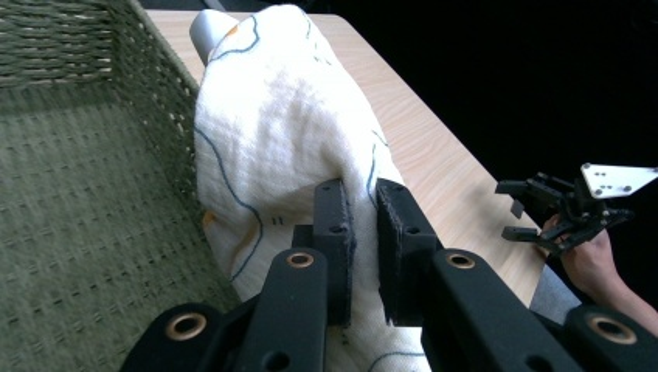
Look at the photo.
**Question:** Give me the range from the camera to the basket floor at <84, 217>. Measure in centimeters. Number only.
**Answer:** 25.0

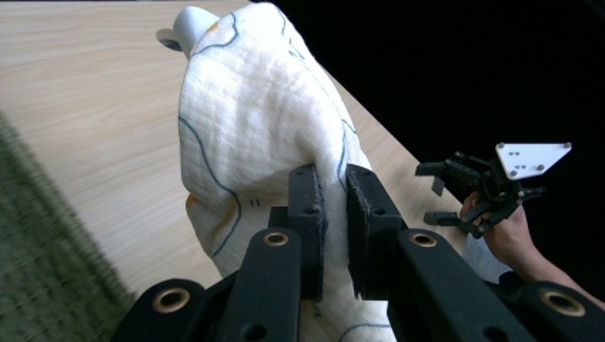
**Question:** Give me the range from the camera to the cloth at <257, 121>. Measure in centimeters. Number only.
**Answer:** 11.1

